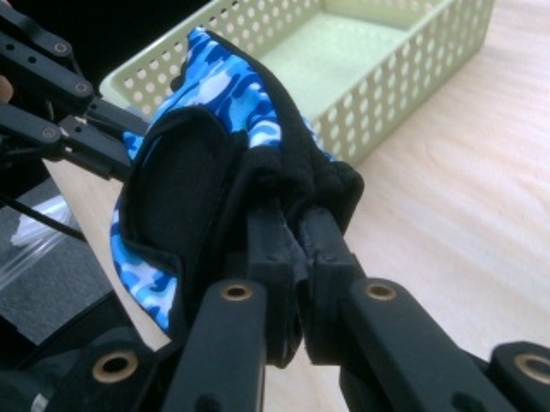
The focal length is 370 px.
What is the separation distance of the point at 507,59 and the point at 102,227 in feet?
1.244

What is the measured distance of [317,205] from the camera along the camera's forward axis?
0.314 feet

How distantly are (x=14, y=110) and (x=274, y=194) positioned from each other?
0.430 feet

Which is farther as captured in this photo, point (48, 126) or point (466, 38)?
point (466, 38)

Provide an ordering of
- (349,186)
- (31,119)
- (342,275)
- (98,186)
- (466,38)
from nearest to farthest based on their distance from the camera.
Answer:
(342,275) → (349,186) → (31,119) → (466,38) → (98,186)

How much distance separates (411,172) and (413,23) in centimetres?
18.6

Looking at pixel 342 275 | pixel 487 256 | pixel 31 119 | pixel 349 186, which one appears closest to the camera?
pixel 342 275

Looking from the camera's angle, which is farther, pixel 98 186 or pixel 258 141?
pixel 98 186

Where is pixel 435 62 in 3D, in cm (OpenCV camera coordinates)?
(12.1, -10.8, 28.9)

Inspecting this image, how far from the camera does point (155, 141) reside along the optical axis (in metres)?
0.112

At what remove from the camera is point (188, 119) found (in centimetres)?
10.6

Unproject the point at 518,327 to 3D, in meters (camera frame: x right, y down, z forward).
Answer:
(0.129, 0.065, 0.207)

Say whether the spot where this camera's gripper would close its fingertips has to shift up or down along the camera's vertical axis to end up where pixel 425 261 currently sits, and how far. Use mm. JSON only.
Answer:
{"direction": "down", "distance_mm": 29}

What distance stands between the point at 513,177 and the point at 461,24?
0.121 metres

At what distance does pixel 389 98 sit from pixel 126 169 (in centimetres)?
19.5

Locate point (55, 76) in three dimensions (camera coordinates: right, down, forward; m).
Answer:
(-0.100, -0.059, 0.162)

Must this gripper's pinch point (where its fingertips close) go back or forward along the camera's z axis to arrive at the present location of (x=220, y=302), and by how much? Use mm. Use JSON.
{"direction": "back", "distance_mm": 49}

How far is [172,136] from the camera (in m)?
0.109

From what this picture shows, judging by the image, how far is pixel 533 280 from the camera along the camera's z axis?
0.717 ft

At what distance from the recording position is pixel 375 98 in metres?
0.260

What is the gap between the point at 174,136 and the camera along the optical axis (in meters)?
0.109

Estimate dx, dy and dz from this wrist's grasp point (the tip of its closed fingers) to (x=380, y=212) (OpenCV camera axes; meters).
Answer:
(0.073, -0.002, 0.157)

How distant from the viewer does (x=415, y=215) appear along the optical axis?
0.855 feet

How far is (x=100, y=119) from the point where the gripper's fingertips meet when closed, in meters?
0.111

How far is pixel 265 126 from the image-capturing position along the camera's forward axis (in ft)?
0.308

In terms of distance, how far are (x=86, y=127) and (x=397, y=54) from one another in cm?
19.5
